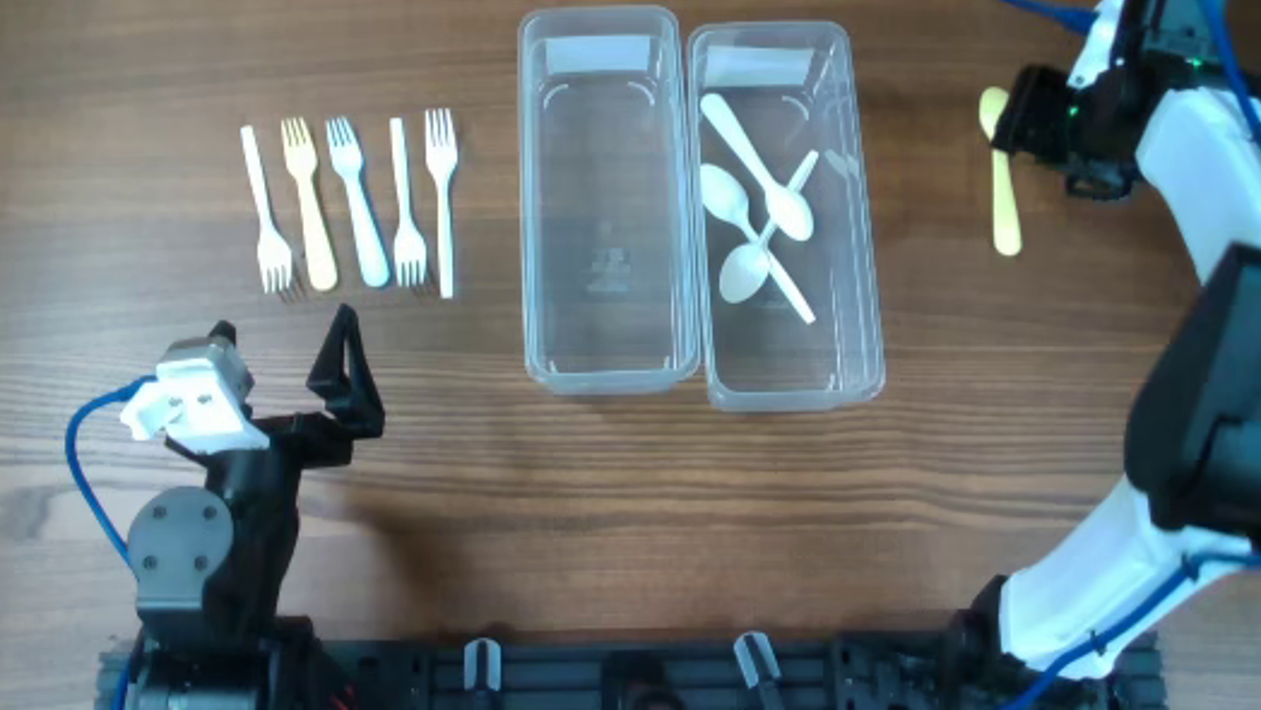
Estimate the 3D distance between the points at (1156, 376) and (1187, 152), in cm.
14.9
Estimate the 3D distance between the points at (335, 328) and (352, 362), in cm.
2.9
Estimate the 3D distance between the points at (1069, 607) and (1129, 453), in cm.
12.8
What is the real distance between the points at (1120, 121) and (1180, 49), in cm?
7.8
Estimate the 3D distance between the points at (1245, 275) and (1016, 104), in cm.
40.2
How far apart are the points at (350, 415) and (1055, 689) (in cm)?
47.3
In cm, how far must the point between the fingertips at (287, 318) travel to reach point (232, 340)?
4.9
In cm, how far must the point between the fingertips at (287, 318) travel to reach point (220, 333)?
4.9
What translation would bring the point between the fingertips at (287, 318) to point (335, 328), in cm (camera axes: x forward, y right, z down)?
-3.9, 4.2, 0.5
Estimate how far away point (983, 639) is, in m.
0.706
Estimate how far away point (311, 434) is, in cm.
67.7
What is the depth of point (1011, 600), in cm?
68.3
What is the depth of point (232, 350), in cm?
77.1
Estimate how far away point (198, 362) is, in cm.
73.7
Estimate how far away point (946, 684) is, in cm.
73.8
